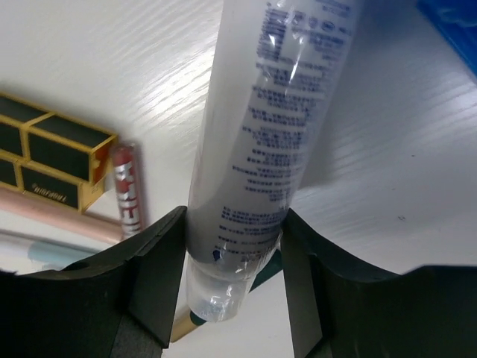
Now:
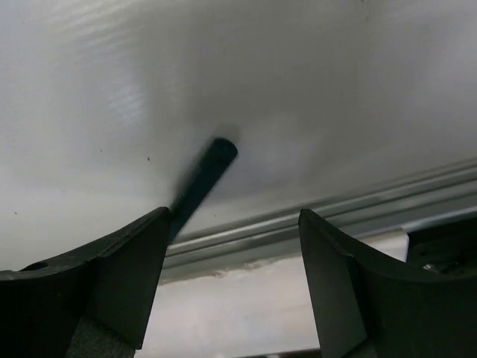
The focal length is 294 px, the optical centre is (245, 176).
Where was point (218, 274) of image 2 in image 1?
out of view
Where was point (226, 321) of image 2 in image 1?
out of view
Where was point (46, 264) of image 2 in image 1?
on the gripper
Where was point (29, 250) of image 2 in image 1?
out of view
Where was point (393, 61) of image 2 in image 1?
out of view
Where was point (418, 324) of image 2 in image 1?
on the gripper
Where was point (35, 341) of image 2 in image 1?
on the gripper
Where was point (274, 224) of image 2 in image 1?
out of view
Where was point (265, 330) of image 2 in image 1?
out of view
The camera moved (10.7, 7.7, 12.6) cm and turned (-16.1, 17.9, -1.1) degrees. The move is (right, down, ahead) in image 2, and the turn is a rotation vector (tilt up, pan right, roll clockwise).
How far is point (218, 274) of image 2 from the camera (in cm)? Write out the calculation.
In image 1: out of view, so can't triangulate
Estimated depth ≈ 21.8 cm
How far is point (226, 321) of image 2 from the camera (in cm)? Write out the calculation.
In image 1: out of view, so can't triangulate
Estimated depth ≈ 27.7 cm
